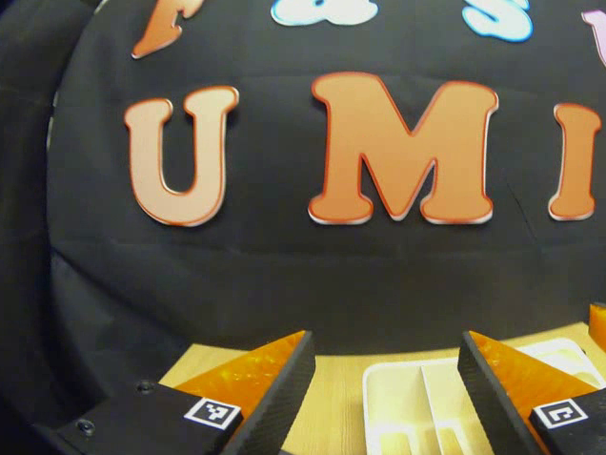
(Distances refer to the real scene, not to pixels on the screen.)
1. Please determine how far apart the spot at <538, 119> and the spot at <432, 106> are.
24.9 cm
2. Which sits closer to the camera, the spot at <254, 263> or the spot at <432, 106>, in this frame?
The spot at <432, 106>
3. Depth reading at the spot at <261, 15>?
50.8 cm
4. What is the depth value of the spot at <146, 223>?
67.7 cm
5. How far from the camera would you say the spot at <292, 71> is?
52.5 cm
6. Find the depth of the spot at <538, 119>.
45.4 cm
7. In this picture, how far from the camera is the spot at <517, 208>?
50.9 cm
